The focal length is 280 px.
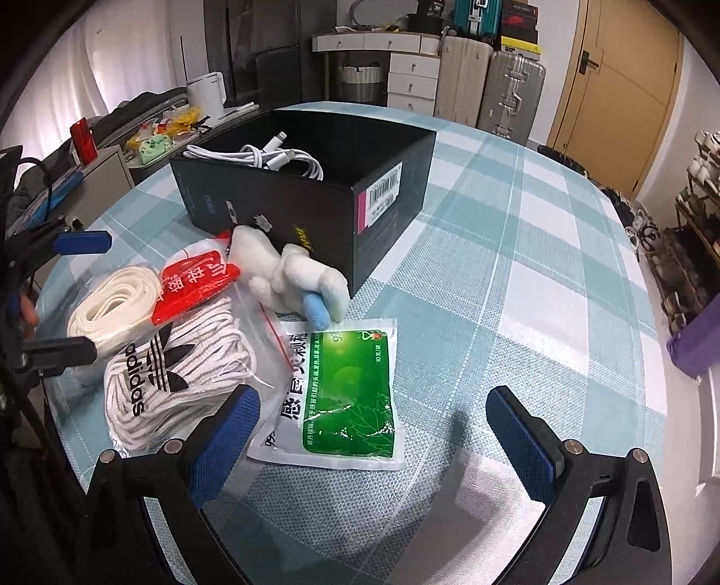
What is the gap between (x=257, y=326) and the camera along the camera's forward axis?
135 millimetres

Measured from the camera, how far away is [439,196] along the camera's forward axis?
24.5cm

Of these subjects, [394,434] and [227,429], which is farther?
[394,434]

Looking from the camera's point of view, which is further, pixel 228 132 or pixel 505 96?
pixel 505 96

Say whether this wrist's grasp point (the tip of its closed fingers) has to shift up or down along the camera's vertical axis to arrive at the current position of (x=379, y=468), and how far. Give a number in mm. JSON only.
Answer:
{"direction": "down", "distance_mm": 35}

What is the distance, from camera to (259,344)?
13.2 centimetres

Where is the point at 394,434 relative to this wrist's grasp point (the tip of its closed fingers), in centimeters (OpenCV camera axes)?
(0.9, 2.1, -0.8)

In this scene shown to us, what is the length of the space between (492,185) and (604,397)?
0.250m

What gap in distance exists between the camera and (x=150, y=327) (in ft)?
0.391

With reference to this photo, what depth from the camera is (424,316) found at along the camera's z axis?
0.163m

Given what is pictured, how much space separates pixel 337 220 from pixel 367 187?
2.1 cm

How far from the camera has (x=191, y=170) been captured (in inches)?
5.77

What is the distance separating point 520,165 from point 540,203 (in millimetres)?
119

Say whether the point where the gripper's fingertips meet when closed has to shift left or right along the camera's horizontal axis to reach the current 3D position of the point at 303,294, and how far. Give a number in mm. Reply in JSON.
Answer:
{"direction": "left", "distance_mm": 35}

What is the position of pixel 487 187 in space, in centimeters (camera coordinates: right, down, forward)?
(12.8, -13.9, 27.0)

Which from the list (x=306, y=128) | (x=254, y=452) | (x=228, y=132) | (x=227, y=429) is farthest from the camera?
(x=306, y=128)

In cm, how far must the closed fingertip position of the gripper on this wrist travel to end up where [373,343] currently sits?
2.3

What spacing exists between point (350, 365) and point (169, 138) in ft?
3.366

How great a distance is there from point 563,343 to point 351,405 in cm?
14.5

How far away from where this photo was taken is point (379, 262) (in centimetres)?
18.4

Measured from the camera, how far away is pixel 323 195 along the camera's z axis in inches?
4.59

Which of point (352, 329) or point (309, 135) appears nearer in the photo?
point (352, 329)

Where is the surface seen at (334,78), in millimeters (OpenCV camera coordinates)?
(-315, -1880, 1619)

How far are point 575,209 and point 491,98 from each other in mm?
1596

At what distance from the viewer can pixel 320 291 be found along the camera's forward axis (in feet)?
0.426

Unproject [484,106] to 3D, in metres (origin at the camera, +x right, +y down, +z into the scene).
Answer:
(0.707, -1.305, 1.290)

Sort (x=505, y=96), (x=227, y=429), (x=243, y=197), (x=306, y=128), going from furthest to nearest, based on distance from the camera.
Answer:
1. (x=505, y=96)
2. (x=306, y=128)
3. (x=243, y=197)
4. (x=227, y=429)
